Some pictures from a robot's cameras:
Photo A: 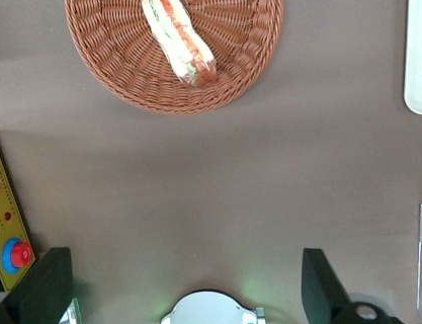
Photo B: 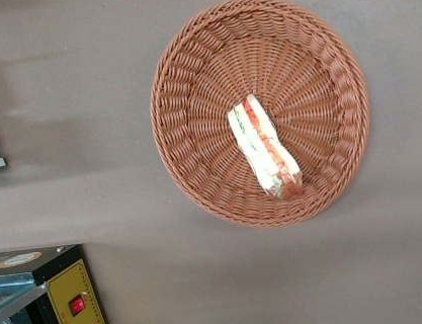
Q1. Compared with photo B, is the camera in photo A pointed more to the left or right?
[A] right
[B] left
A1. [A] right

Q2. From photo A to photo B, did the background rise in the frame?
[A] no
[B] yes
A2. [A] no

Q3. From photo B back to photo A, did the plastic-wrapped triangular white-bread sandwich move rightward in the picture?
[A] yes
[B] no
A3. [B] no

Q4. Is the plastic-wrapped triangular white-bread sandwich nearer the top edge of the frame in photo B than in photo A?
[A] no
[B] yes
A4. [A] no

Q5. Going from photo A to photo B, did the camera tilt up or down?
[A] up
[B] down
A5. [A] up

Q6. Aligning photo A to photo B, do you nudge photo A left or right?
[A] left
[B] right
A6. [B] right

